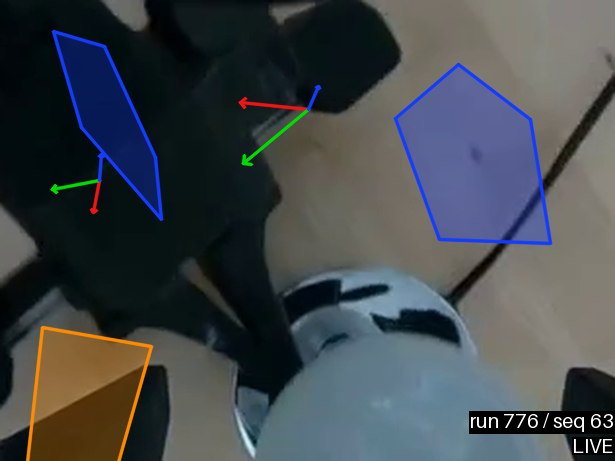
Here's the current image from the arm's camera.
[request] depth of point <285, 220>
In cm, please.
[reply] 26.4
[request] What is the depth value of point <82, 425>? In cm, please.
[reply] 7.8
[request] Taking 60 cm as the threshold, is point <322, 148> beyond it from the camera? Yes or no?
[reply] no
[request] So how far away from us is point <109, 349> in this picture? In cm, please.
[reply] 25.6
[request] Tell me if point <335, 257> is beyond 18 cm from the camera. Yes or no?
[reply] yes
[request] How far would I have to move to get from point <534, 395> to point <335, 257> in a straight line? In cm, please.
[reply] 10.0
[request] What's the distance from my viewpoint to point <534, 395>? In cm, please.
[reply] 25.7
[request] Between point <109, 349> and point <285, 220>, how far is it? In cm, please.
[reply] 9.0
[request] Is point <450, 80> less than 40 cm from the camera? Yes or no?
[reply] yes
